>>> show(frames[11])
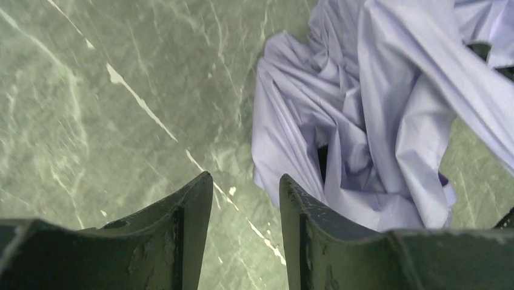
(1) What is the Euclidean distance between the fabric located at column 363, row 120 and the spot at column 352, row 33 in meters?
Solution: 0.072 metres
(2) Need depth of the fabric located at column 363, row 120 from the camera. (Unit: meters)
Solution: 0.211 metres
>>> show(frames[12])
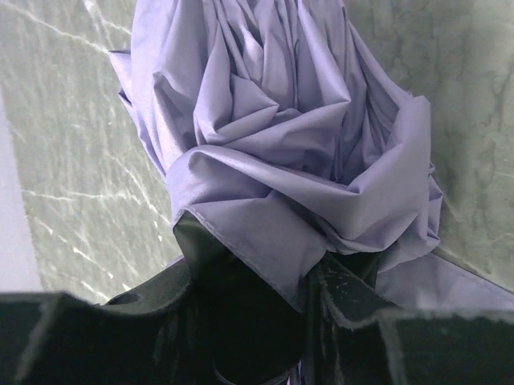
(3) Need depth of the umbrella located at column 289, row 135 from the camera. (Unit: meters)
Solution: 0.081 metres
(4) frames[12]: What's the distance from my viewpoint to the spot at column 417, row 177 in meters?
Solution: 0.094 metres
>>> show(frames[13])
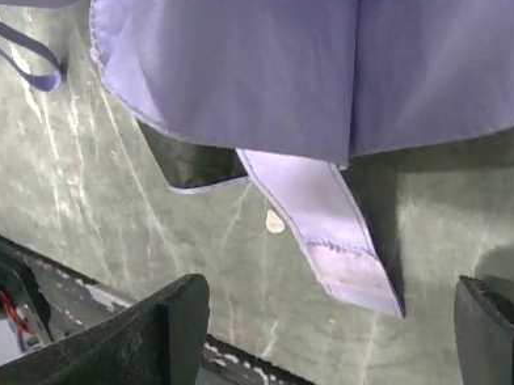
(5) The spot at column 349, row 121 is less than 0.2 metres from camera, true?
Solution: yes
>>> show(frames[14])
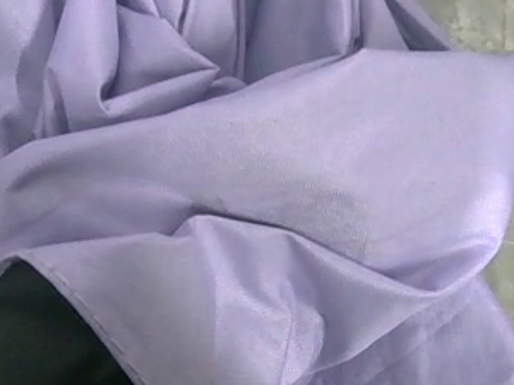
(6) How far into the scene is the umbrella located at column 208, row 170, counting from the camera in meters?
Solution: 0.087 metres
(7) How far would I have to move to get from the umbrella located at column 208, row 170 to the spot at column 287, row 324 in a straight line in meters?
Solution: 0.023 metres
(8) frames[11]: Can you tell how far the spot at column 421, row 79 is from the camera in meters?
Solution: 0.156 metres
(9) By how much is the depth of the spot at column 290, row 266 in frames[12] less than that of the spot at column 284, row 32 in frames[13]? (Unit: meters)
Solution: 0.025 metres
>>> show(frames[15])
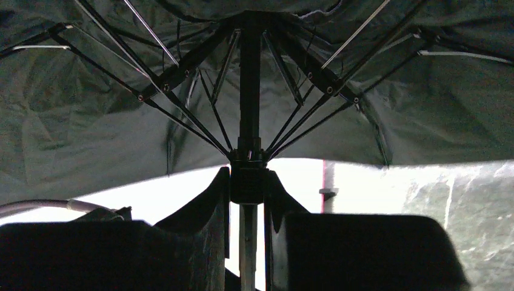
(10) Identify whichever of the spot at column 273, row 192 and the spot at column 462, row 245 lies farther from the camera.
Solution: the spot at column 462, row 245
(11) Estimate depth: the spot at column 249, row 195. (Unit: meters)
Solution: 0.129 metres
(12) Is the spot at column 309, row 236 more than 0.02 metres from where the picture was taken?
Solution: yes
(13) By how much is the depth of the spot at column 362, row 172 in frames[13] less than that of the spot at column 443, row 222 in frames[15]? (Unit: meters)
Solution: 0.258 metres
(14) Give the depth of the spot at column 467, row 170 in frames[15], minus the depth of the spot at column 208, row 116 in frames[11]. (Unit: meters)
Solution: 0.154 metres
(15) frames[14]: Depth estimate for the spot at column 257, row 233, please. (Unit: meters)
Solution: 0.090 metres
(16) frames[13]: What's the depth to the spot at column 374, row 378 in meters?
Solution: 0.194 metres
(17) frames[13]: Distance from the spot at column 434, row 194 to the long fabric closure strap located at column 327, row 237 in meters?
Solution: 0.038 metres
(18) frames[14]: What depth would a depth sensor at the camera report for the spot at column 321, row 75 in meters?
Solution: 0.092 metres
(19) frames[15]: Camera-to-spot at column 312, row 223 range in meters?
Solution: 0.035 metres
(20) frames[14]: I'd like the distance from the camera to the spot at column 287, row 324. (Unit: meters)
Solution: 0.094 metres
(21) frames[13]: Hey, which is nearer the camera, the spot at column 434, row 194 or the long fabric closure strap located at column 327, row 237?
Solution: the spot at column 434, row 194
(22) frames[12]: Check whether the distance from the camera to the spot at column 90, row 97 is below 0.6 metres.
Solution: yes
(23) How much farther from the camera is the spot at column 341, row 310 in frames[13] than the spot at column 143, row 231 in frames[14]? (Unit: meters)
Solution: 0.105 metres
